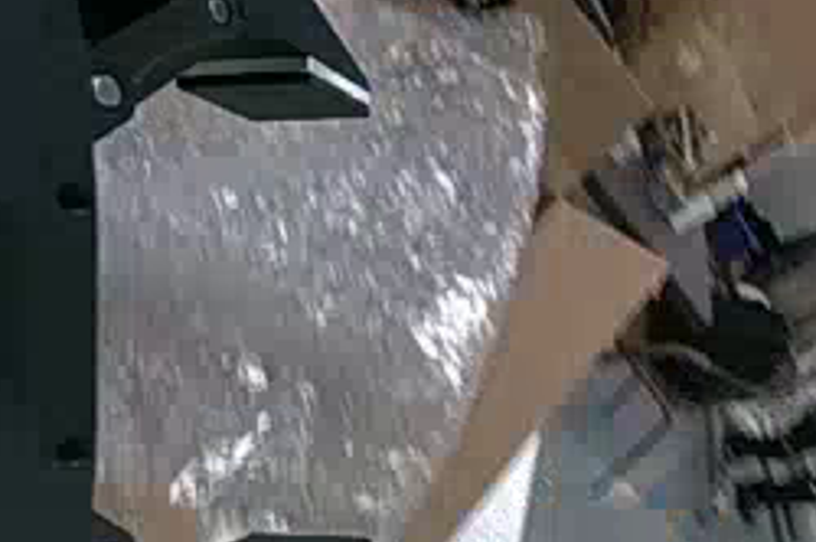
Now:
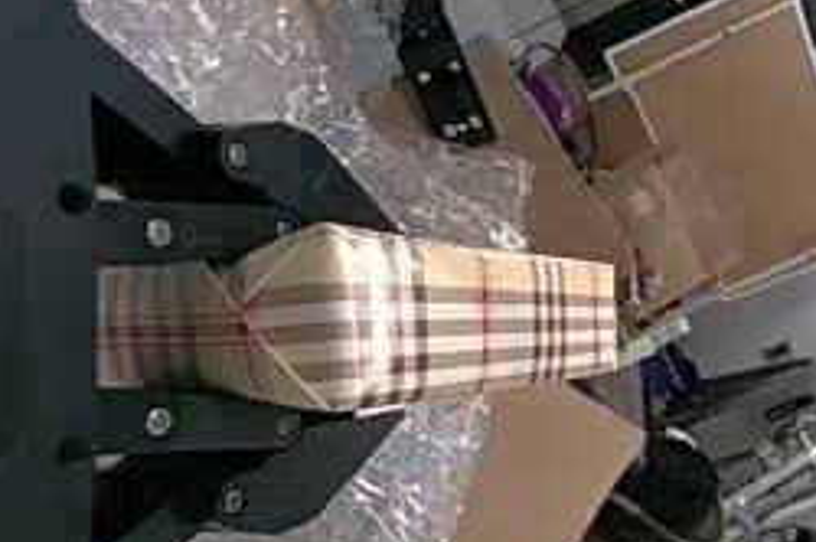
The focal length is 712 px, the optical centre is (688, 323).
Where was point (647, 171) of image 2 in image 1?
[692, 24]
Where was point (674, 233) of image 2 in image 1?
[727, 88]
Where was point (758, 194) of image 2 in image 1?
out of view
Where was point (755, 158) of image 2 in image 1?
out of view
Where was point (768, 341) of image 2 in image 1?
out of view
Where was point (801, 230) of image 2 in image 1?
out of view
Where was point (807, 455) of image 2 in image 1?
out of view
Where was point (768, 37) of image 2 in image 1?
out of view
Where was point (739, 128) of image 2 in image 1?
out of view
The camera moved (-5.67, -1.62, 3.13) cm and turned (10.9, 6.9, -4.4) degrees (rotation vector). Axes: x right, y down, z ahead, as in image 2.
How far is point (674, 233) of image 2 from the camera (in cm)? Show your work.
Match in image 1: (727, 88)
Lens distortion: small
Without the rotation = (727, 88) rotated by (-10.9, -6.9, 4.4) degrees = (653, 231)
Disparity in x = 653 - 674 = -21 px
Pixels from centre = 653 - 688 = -35 px
Depth = (focal length * move right - pixels from centre * move ahead) / disparity = (712 * (-5.67) - (-35) * 3.13) / (-21) = (-4037.04 - (-109.55)) / (-21) = -3927.49 / (-21) = 187.0 cm
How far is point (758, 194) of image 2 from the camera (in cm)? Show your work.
Match in image 1: out of view, so can't triangulate
Estimated depth ~ 352.8 cm
